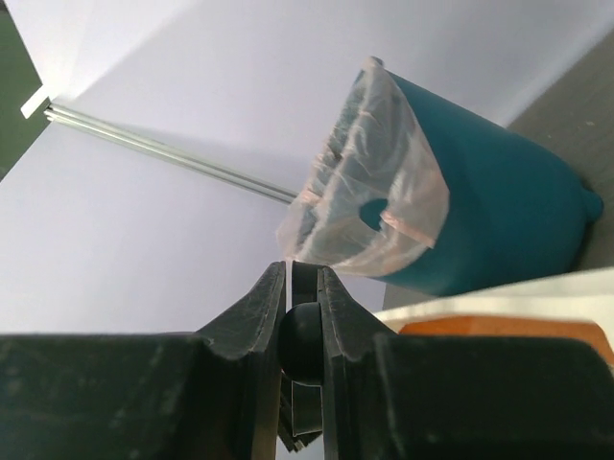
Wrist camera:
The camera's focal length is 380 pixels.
<question>How far apart, point to point, are the spot at <214, 244> and the black handle located at <302, 340>? Roughly is fine.</question>
<answer>about 83 cm</answer>
<question>What's nearer the camera in this picture, the black handle located at <302, 340> or the spot at <86, 307>?</question>
<answer>the black handle located at <302, 340></answer>
<question>Along the viewing direction, how far away is the spot at <530, 248>? Roughly is fine.</question>
<answer>about 36 cm</answer>
<question>Let me know the depth of the spot at <1, 130>. Roughly is fine.</question>
<answer>about 190 cm</answer>
